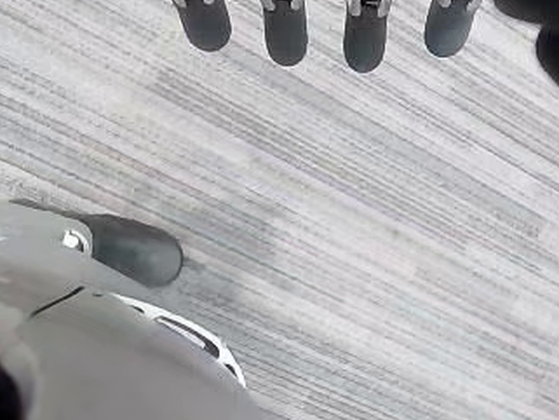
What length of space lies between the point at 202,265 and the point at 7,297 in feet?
1.273

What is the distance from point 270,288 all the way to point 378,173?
7.01 inches

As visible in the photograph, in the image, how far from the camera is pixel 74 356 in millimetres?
158

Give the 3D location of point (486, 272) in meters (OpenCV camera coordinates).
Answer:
(0.254, 0.077, 0.625)

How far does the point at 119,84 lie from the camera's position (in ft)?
1.818

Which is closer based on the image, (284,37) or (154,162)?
(284,37)

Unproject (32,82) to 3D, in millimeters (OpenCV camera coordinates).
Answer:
(-238, -125, 543)

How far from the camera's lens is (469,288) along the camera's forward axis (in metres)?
0.621

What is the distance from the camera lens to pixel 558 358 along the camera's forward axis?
0.646 m

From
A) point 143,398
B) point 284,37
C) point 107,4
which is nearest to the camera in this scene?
point 143,398

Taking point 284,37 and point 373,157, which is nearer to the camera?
point 284,37

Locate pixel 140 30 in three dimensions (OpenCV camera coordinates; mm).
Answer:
(-141, -185, 555)

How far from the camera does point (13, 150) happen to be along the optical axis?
0.543 m

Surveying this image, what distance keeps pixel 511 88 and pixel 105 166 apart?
0.479 metres

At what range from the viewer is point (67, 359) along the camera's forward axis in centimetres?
15.6

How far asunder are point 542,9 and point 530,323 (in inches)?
25.93

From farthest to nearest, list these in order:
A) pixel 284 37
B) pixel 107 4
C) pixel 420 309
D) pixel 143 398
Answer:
pixel 420 309 > pixel 107 4 > pixel 284 37 > pixel 143 398

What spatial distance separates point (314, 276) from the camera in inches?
23.31

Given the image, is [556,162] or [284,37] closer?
[284,37]

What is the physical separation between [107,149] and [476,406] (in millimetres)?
514

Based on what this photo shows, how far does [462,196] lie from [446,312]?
0.463ft

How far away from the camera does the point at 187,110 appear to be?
565mm

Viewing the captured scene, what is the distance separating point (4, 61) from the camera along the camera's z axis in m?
0.539
